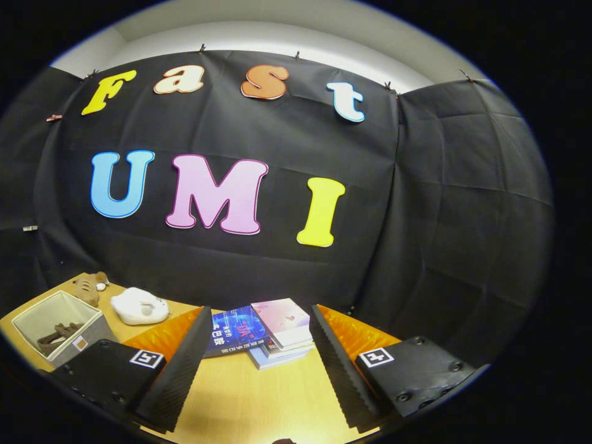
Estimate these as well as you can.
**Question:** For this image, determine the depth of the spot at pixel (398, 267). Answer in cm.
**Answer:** 82.9

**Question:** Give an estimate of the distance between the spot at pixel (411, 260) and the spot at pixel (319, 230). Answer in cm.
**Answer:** 44.3

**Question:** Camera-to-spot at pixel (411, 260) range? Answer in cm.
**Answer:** 77.6

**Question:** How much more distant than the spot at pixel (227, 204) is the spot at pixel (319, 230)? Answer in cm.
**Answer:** 13.0

